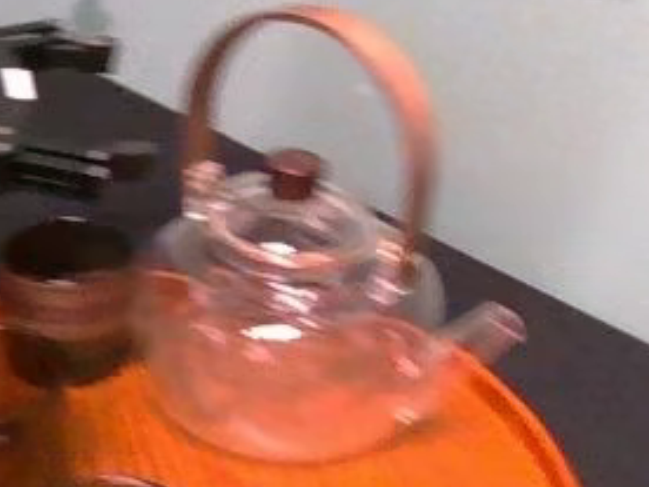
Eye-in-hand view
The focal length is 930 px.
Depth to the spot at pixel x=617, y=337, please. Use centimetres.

53.7 centimetres

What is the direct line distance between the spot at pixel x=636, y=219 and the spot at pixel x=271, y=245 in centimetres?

24.8 centimetres

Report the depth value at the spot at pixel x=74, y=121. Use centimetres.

77.4 centimetres

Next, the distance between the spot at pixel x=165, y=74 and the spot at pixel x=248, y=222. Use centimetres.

46.9 centimetres

